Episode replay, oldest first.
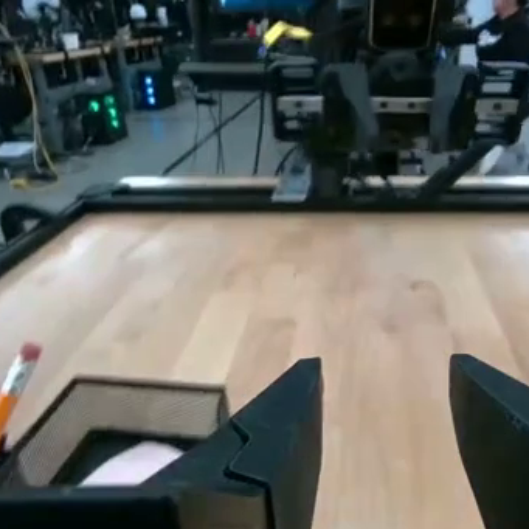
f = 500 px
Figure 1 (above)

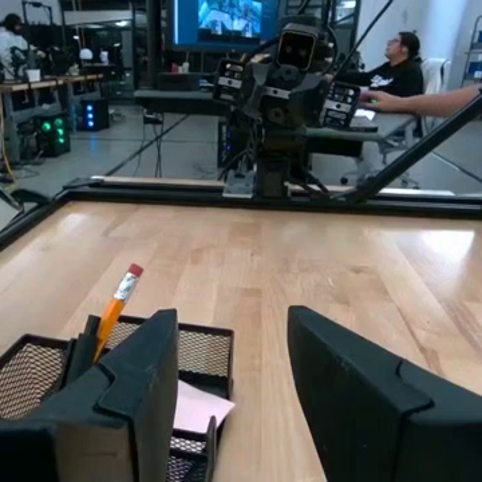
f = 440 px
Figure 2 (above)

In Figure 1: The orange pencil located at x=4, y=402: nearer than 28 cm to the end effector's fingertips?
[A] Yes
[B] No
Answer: A
